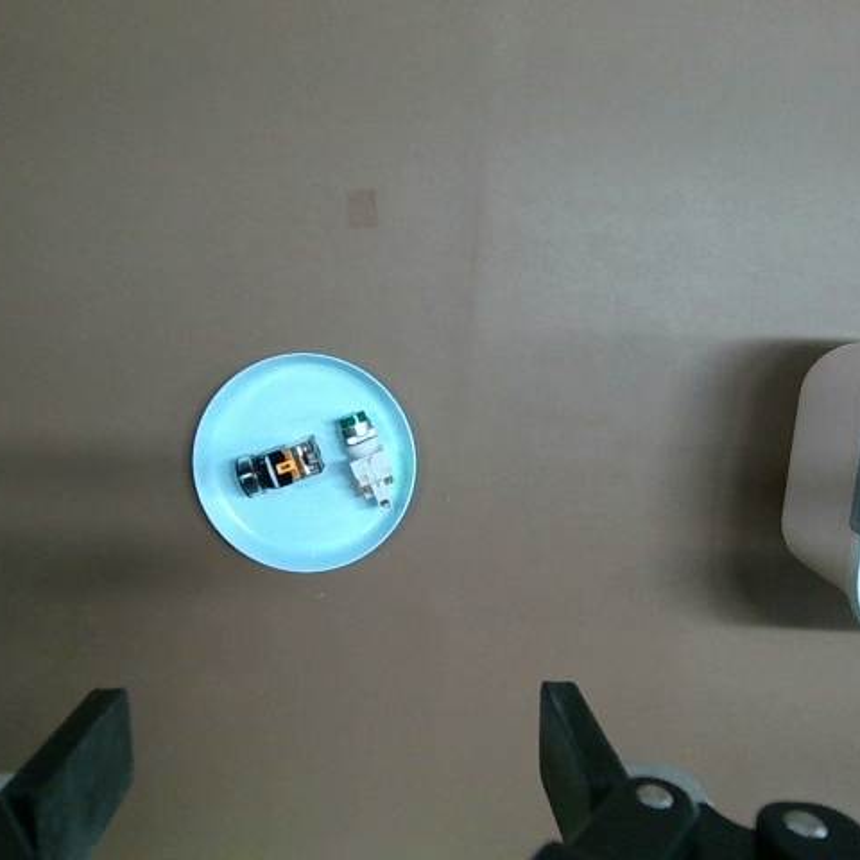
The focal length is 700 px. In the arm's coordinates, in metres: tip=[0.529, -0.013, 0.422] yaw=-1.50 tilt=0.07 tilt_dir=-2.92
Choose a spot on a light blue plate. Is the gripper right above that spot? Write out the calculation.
Light blue plate: pixel (309, 527)
Going straight down, the gripper lands at: (366, 438)
Error right in the image ≈ -0.052 m
Error up in the image ≈ -0.080 m
Image right, in the arm's axes = (cos(yaw), sin(yaw)) = (cos(-1.50), sin(-1.50)) = (0.071, -0.997)
Image up, in the arm's axes = (-sin(yaw), cos(yaw)) = (0.997, 0.071)
Move = error right * image right + error up * image up = -0.052 * (0.071, -0.997) + (-0.080) * (0.997, 0.071) = (-0.083, 0.046) m
Goal = tip + move = (0.529, -0.013) + (-0.083, 0.046) = (0.446, 0.033) m
Length of the move = sqrt((-0.083)^2 + 0.046^2) = 0.095 m
Lined up (within 0.02 m)? 0.095 >= 0.02, so no
